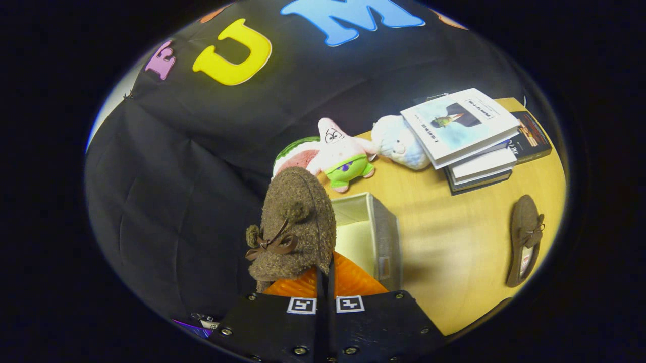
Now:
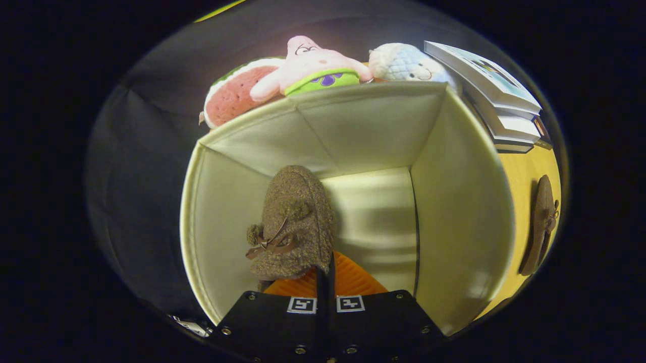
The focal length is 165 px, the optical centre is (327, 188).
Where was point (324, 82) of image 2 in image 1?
[343, 169]
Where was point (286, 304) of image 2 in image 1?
on the gripper
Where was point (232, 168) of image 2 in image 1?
hidden
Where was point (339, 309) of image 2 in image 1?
on the gripper
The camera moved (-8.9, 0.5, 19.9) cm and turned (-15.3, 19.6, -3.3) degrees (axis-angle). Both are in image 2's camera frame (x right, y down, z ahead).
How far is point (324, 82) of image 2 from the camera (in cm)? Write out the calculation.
In image 1: (343, 169)
Lens distortion: too large to triangulate
Depth ≈ 19.6 cm
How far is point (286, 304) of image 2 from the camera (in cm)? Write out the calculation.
In image 1: it moves with the camera, so can't triangulate
Depth ≈ 5.9 cm
